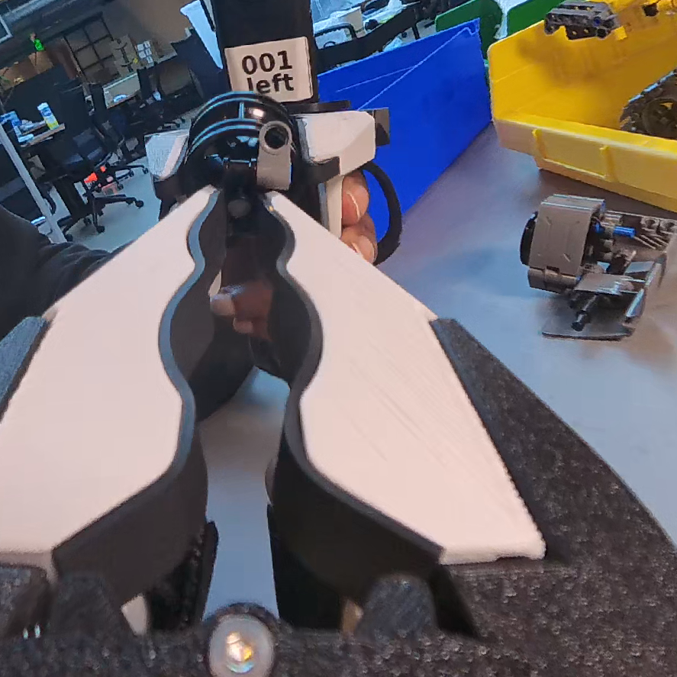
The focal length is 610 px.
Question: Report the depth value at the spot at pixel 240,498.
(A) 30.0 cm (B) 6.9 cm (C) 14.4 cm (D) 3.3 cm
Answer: A

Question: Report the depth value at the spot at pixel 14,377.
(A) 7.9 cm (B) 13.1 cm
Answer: A

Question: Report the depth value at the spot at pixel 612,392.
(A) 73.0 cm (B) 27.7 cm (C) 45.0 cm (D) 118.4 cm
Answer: B

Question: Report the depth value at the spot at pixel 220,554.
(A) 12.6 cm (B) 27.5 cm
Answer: B

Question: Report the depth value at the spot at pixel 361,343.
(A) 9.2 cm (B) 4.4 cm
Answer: A

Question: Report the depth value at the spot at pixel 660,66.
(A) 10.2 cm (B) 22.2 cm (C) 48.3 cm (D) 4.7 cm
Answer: C

